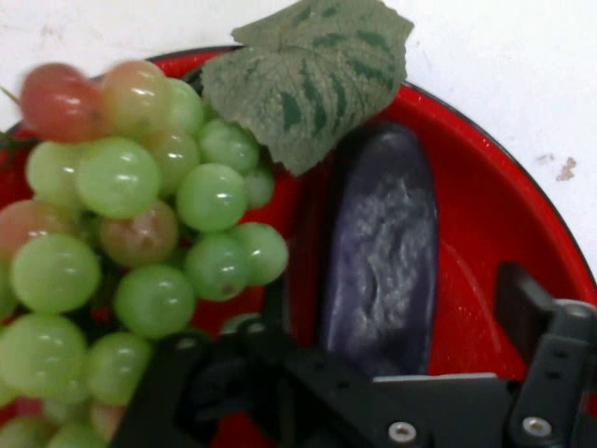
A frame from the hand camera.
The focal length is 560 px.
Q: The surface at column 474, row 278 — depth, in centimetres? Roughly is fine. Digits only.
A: 24
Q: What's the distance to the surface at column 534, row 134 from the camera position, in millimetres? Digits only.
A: 254
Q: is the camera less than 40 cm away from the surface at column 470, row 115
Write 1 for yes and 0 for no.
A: 1
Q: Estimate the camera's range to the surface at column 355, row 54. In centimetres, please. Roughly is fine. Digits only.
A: 19
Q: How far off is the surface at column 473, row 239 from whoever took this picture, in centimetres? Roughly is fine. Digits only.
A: 24
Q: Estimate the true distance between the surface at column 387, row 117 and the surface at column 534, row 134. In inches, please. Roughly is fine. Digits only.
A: 3
